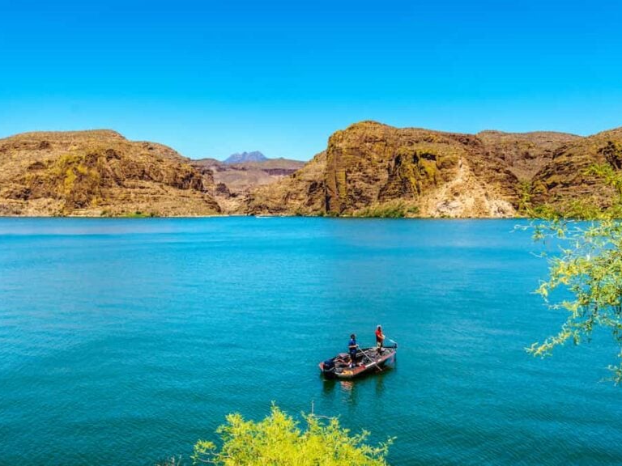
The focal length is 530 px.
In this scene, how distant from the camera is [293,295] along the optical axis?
63.4 meters

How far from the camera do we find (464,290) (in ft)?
222

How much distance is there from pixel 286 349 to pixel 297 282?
3315 centimetres

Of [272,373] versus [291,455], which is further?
[272,373]

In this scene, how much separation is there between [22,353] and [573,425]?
3682 cm

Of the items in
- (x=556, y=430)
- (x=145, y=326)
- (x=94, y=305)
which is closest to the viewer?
(x=556, y=430)

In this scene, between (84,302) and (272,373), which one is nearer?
(272,373)

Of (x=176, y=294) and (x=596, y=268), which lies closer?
(x=596, y=268)

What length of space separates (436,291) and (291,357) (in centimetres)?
3348

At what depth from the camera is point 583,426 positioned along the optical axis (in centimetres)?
2841

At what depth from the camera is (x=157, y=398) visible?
100ft

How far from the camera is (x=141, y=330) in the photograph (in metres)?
46.1

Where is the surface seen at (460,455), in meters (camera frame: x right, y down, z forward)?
(6.95, 10.44, 25.14)

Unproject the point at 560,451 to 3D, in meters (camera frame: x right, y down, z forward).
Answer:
(11.84, 10.38, 25.85)

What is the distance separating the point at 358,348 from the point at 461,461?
14022 mm

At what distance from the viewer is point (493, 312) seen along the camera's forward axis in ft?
180

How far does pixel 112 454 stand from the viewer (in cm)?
2410

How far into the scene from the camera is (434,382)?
34732mm

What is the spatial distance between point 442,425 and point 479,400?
4498mm

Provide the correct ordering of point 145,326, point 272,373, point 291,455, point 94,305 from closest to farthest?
point 291,455, point 272,373, point 145,326, point 94,305

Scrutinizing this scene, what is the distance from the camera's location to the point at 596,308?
16555 mm

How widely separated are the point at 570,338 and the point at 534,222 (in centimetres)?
2874

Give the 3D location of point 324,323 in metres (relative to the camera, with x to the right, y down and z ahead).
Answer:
(1.20, 8.47, 49.65)
